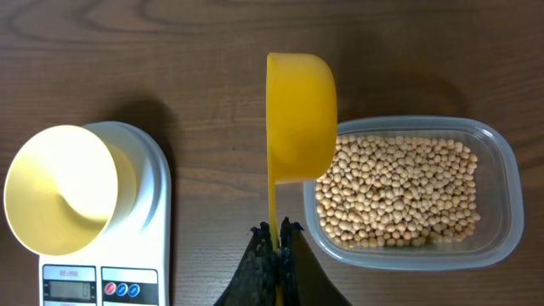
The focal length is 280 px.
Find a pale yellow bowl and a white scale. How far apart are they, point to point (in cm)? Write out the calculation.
Pale yellow bowl: at (70, 186), depth ≈ 29.1 cm
White scale: at (112, 274), depth ≈ 29.6 cm
Offset in the image plane ≈ 10.5 cm
Depth offset = 29.6 − 29.1 = 0.5 cm
Total distance = √(offset in the image plane² + depth offset²) = √(10.5² + 0.5²) = 10.5 cm
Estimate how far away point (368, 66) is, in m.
0.305
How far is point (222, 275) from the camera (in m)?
0.300
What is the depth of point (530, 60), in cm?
28.2
